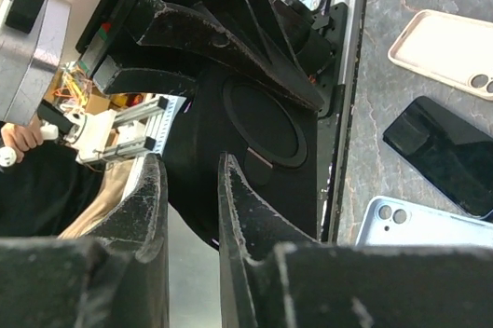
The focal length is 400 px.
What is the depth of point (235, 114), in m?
0.186
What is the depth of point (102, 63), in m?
0.191
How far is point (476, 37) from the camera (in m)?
0.437
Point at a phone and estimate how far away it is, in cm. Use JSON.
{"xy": [479, 173], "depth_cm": 37.3}
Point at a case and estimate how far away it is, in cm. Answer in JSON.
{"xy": [476, 55], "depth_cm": 42.8}
